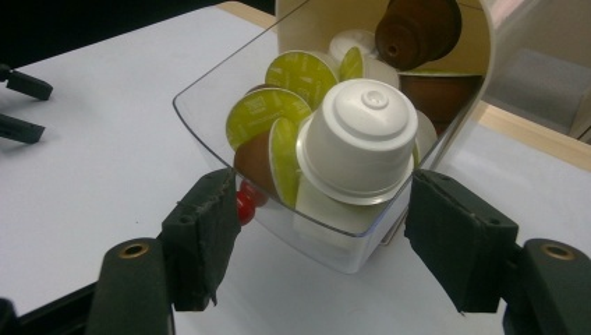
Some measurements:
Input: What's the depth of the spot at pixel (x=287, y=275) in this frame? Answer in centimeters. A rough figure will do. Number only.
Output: 25
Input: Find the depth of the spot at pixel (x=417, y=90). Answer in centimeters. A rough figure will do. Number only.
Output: 18
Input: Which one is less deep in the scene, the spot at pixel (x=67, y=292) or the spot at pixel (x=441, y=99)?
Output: spot at pixel (x=441, y=99)
